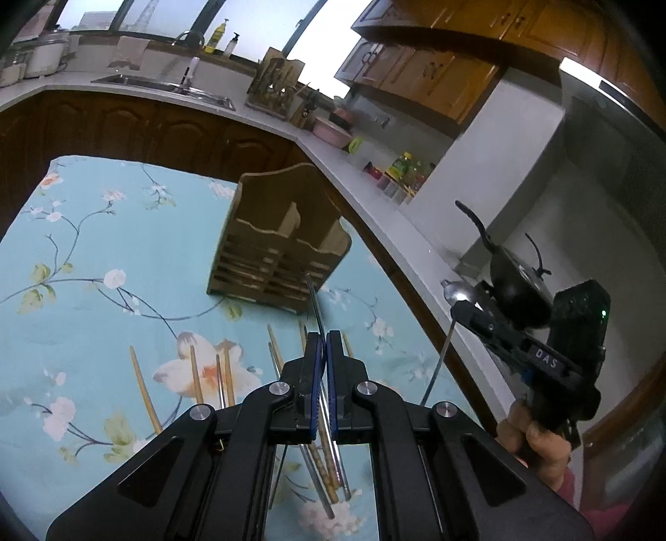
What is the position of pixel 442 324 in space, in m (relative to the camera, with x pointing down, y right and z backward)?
(0.114, 0.271, -0.519)

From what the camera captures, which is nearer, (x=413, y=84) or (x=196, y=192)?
(x=196, y=192)

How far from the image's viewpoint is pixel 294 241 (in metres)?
0.283

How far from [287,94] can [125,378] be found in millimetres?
1630

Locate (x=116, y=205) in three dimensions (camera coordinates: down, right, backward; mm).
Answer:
(-110, -331, -309)

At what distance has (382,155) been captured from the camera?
4.730 ft

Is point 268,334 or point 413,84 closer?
point 268,334

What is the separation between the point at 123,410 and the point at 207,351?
0.388 feet

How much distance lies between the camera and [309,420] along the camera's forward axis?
6.7 centimetres

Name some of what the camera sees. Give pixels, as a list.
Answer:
- floral cloth (83,258)
- fork (315,306)

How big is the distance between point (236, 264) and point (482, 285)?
0.682 metres

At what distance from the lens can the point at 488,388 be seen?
1.343ft

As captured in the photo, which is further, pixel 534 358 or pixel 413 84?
pixel 413 84

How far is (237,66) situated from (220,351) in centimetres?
170.5

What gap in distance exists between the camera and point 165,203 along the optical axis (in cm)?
38.2

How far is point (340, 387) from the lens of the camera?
0.081 m

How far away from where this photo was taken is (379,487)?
0.045 meters

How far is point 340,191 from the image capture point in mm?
858
